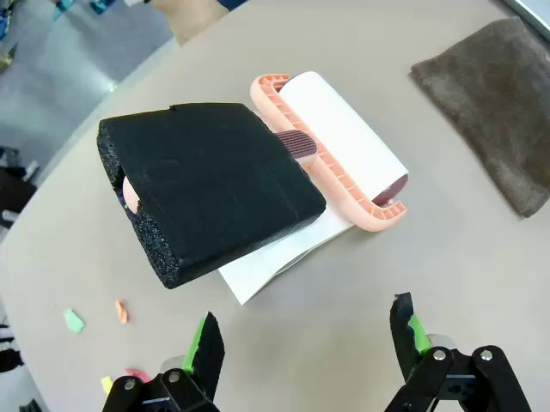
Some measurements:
[INFO] distant one of the spot at (234, 21), the spot at (173, 336): The spot at (234, 21)
[INFO] the spot at (346, 156) depth (from camera): 18.9 cm
[INFO] distance from camera to the spot at (52, 354): 26.8 cm
